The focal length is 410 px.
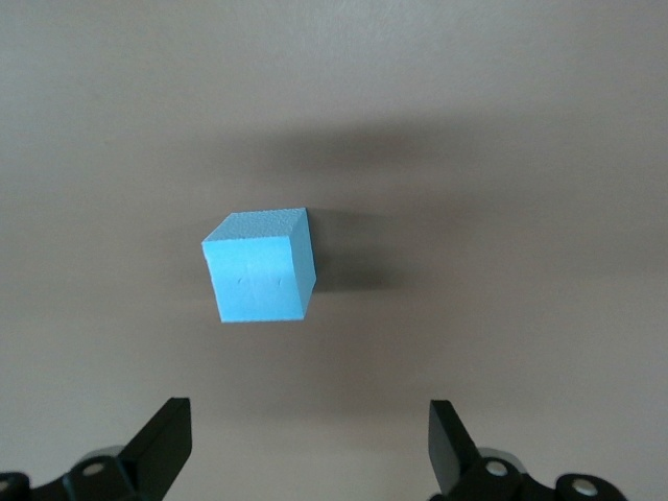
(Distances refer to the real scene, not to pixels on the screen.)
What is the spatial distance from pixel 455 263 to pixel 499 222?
44 millimetres

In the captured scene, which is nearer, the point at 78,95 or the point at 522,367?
the point at 78,95

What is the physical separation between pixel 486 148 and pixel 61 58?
296mm

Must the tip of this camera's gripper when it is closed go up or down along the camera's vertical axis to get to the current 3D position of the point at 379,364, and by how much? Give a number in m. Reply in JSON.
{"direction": "down", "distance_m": 0.036}

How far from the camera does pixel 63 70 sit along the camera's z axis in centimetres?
27.6

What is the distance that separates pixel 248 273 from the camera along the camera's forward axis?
0.264 metres

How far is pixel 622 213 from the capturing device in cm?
28.6

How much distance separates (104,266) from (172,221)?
3.12 inches

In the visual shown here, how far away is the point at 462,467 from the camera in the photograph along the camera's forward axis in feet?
0.367

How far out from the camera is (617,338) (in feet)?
1.080

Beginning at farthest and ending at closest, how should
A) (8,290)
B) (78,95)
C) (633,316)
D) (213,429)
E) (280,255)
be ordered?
(213,429) > (8,290) > (633,316) > (78,95) > (280,255)

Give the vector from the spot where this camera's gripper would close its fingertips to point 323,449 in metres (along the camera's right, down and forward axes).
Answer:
(-0.004, 0.137, 0.248)

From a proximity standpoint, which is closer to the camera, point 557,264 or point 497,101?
point 497,101

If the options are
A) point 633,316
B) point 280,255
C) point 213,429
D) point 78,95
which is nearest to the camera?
point 280,255

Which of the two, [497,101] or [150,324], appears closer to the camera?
[497,101]

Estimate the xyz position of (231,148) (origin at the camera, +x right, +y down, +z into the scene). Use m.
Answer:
(-0.076, -0.076, 0.290)

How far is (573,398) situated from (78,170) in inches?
17.90

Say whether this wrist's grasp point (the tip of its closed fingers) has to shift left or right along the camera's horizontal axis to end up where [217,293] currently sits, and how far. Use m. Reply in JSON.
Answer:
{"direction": "left", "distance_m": 0.070}

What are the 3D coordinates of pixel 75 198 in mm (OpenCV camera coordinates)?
(-206, -44, 316)

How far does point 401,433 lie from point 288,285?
222 mm

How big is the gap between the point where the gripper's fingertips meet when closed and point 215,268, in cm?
13.3

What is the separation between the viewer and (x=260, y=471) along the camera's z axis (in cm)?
43.4

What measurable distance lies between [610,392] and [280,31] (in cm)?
39.4

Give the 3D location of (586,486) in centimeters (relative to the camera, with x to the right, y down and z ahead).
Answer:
(5.8, 5.4, 9.4)

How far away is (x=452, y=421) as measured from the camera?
13.1cm

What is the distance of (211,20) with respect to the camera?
0.255 m

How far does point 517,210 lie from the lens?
11.47 inches
